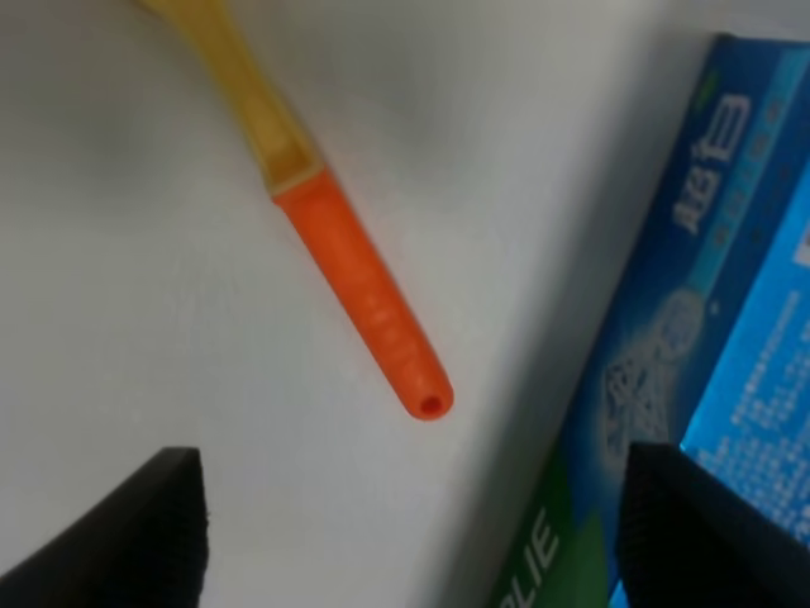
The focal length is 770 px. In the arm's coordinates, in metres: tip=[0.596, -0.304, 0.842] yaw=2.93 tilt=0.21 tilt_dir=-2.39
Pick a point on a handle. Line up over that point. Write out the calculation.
Handle: pixel (368, 305)
Where the gripper would land: (369, 350)
Gap right in the picture: about 0.000 m
Gap up in the picture: about 0.013 m
Picture right, in the arm's axes = (cos(yaw), sin(yaw)) = (cos(2.93), sin(2.93)) = (-0.978, 0.210)
Picture up, in the arm's axes = (-sin(yaw), cos(yaw)) = (-0.210, -0.978)
Move = gap right * picture right + gap up * picture up = 0.000 * (-0.978, 0.210) + 0.013 * (-0.210, -0.978) = (-0.003, -0.013) m
Target = tip + move = (0.596, -0.304) + (-0.003, -0.013) = (0.593, -0.317) m
Length of the move = sqrt((-0.003)^2 + (-0.013)^2) = 0.013 m
Lined up to begin with (within 0.02 m)? 0.013 < 0.02, so yes
